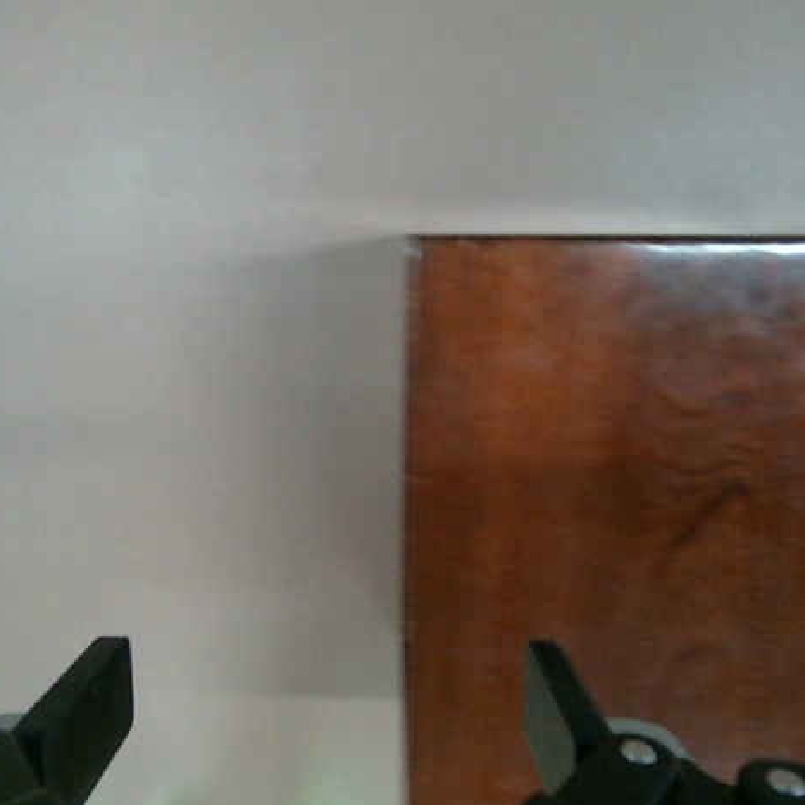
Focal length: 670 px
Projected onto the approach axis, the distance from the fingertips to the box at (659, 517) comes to 16.1 cm.
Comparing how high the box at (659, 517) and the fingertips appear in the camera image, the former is higher.
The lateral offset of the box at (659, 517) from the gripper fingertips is 15.1 cm to the right.
